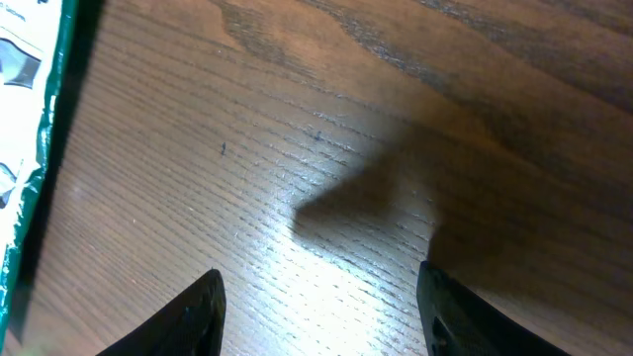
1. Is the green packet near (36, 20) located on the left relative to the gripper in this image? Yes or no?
yes
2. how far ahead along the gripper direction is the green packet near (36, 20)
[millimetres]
62
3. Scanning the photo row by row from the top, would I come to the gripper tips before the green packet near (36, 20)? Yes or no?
no
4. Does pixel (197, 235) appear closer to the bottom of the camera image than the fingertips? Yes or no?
no
